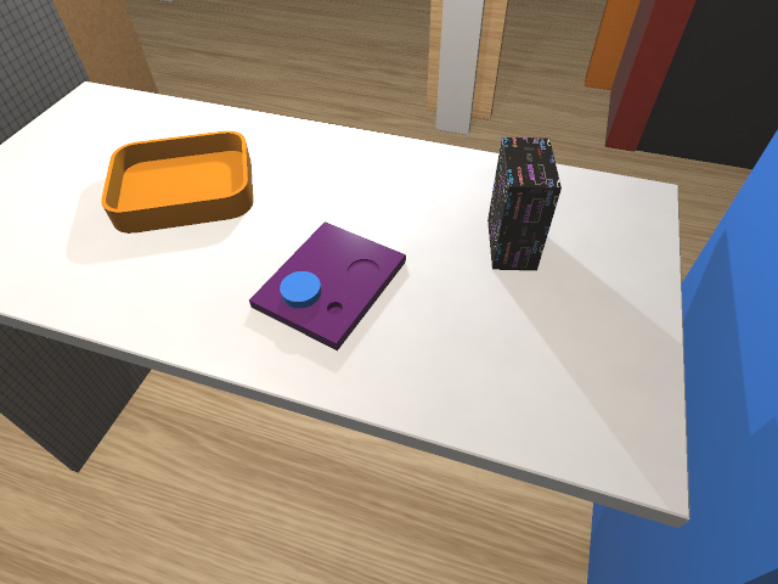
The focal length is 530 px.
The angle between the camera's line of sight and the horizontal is 50 deg.
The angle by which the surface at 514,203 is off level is 90 deg.
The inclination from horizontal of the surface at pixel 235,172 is 0 deg.
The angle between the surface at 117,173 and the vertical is 3 deg.
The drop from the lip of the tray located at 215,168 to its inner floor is 3.3 centimeters.
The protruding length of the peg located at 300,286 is 1.3 centimeters.
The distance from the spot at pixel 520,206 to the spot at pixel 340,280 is 23.4 centimeters.
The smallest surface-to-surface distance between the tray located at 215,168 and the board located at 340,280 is 12.0 centimeters.
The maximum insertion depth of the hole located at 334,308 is 1.0 centimeters.
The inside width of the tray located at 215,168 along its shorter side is 15.4 centimeters.
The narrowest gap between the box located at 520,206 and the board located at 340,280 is 11.3 centimeters.
